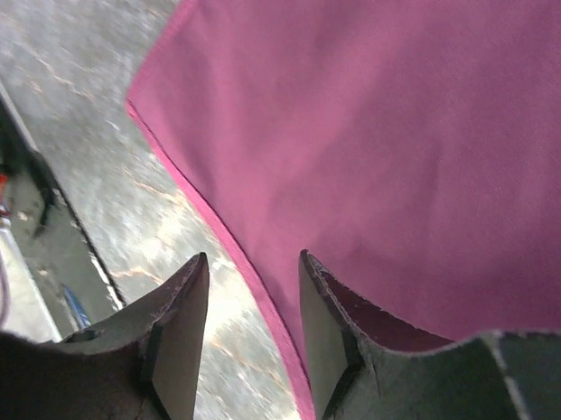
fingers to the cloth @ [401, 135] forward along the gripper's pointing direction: 1.4 in
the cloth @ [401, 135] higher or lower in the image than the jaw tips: Higher
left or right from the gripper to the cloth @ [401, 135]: Right
